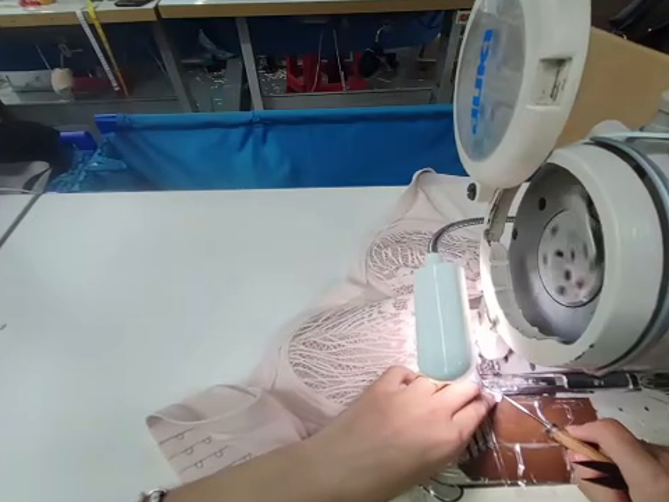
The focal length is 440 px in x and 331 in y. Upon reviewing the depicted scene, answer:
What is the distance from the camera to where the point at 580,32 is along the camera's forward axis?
14.2cm

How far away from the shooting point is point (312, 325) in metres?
0.35

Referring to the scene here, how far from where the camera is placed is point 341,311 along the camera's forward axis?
0.36 m

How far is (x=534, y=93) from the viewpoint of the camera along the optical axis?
157 millimetres

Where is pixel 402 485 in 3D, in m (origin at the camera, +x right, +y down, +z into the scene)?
(0.038, 0.174, 0.227)

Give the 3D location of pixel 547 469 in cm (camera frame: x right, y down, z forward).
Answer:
(14.3, 19.4, 27.3)

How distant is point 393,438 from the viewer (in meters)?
0.23

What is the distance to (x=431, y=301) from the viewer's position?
0.763ft

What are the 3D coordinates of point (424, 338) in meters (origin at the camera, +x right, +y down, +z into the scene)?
(0.046, 0.060, 0.219)

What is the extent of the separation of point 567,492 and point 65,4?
73.67 inches

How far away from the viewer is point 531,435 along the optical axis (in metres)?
0.29

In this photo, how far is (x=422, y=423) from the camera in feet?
0.77

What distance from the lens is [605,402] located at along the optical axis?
0.31 meters
